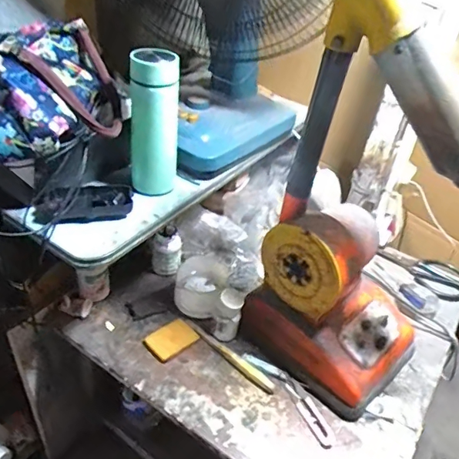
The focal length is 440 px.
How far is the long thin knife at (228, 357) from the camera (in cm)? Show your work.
Edge pixels: (184, 320), (274, 390)
Physical span across the line of sight ≈ 17.6 cm
Apparent span = sqrt((274 - 184)^2 + (390 - 320)^2) = 114 px
Depth = focal length * physical span / apparent span = 440 * 17.6 / 114 = 67.9 cm
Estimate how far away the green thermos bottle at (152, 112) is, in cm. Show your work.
Edge pixels: (154, 48), (154, 195)
Physical span across the line of sight ≈ 20.5 cm
Apparent span = 195 - 48 = 147 px
Depth = focal length * physical span / apparent span = 440 * 20.5 / 147 = 61.4 cm
